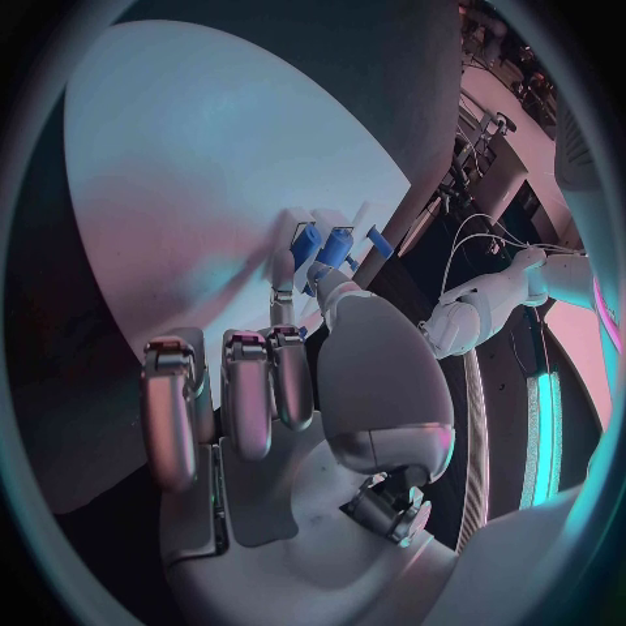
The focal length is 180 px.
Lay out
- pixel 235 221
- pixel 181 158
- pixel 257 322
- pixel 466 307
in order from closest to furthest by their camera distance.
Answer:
pixel 181 158, pixel 235 221, pixel 257 322, pixel 466 307

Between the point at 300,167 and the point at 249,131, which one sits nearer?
the point at 249,131

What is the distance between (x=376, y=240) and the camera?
23.3 cm

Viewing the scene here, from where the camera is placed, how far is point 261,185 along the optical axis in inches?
3.36

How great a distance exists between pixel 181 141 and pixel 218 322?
0.114 m

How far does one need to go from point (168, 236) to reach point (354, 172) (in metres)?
0.143

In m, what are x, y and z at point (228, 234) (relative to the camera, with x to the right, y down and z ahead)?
(-0.046, -0.036, 0.091)

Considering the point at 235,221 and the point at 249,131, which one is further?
the point at 235,221

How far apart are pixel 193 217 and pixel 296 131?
0.210 ft

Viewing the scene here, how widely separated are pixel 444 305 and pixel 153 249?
430 mm

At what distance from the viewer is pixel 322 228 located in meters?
0.131

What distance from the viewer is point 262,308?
17.9 centimetres

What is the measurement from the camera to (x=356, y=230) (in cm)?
19.9

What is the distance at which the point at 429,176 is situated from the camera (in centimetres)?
32.8

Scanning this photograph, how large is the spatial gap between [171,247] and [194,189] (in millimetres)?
26

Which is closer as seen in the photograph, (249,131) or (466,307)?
(249,131)

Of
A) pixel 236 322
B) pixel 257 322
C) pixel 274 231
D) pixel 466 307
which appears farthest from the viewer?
pixel 466 307

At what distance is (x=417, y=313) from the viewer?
198.6 cm

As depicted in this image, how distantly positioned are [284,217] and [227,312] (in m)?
0.078

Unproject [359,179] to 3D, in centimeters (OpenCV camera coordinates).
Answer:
(4.8, -10.1, 14.4)

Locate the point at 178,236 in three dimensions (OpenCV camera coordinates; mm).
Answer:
(-63, -29, 68)

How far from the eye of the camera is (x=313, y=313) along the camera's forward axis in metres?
0.355

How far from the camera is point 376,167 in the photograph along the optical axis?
14.8 centimetres
